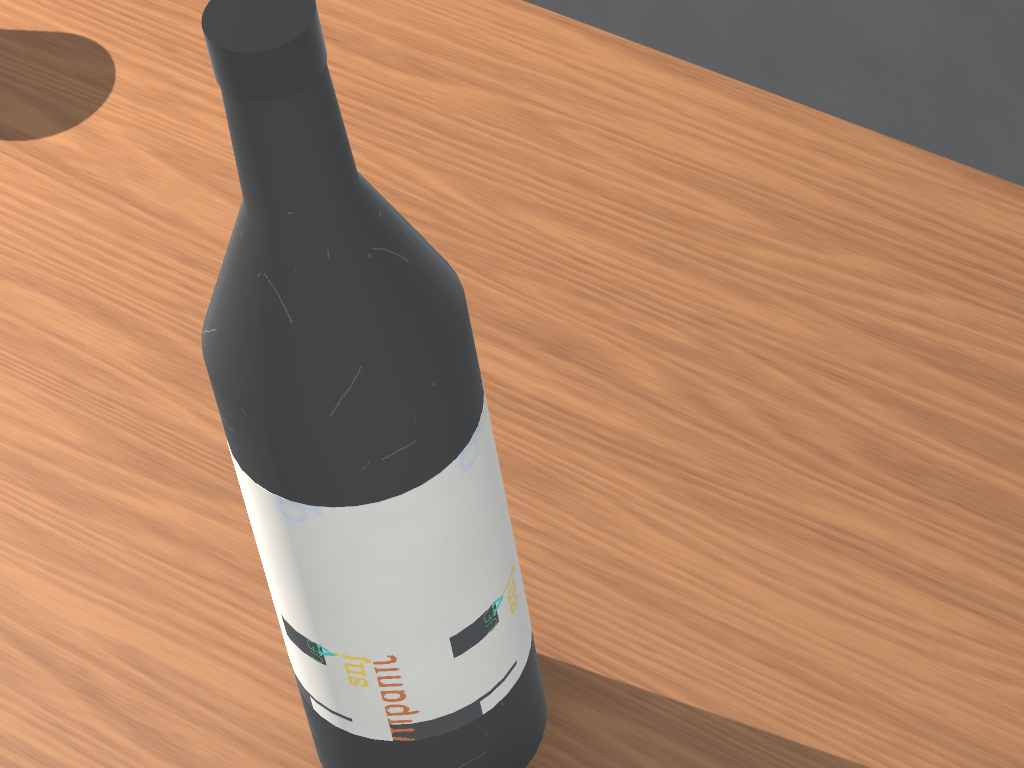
Query: What's the range from the camera to the surface at (609, 346)? In millimetres, please. A rough figure will do.
Result: 1179 mm
Query: From where this photo was taken, how far away is the surface at (254, 564)? In millimetres, please. A rough figure will do.
Result: 1131 mm
Query: Can you measure the surface at (847, 50) to the bottle at pixel (360, 431)? In millimetres, please. A rough figure will do.
Result: 722 mm
Query: checking depth order, the surface at (228, 89) or the surface at (847, 50) nearer the camera?
Result: the surface at (228, 89)
Query: If I'm looking through this camera, how far away is the surface at (496, 117)? In millimetres, please. A rough figure will do.
Result: 1269 mm
Query: What is the distance between the camera and the bottle at pixel (360, 431)? In millimetres, please. A rough figure will do.
Result: 919 mm
Query: how far is the surface at (254, 564) from the surface at (609, 346) in real life
In millimetres, please. A rough figure will do.
Result: 151 mm
Query: Does the gap between the lens and the surface at (770, 228) exceed 2000 mm?
Result: no
